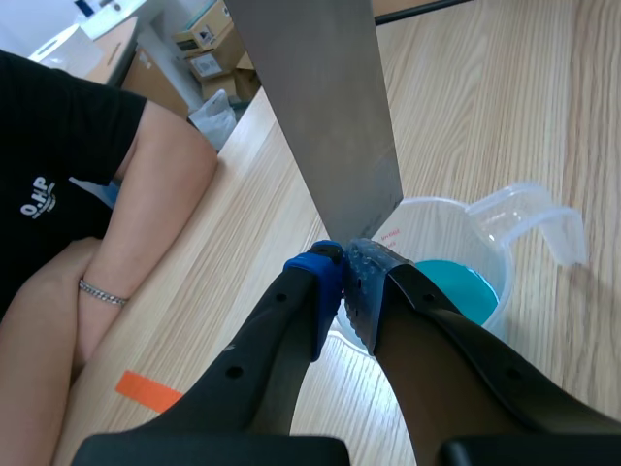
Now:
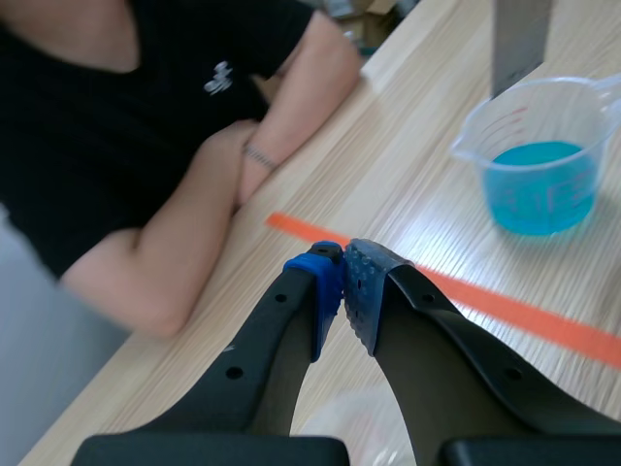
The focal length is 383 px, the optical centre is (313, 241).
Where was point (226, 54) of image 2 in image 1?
[44, 167]
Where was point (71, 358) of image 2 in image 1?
out of view
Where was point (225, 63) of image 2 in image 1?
[42, 179]
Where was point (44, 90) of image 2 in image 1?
out of view
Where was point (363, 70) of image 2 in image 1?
[220, 155]
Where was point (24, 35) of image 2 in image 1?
out of view
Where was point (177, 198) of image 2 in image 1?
out of view
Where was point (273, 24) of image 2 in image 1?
[92, 126]
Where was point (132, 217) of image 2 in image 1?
out of view
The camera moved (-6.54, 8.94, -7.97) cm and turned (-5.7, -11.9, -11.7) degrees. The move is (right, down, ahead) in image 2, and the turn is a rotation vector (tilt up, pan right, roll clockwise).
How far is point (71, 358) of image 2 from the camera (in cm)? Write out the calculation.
In image 1: out of view, so can't triangulate
Depth by eye ≈ 67.7 cm
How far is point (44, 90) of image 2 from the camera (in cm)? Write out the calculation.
In image 1: out of view, so can't triangulate
Depth by eye ≈ 41.1 cm
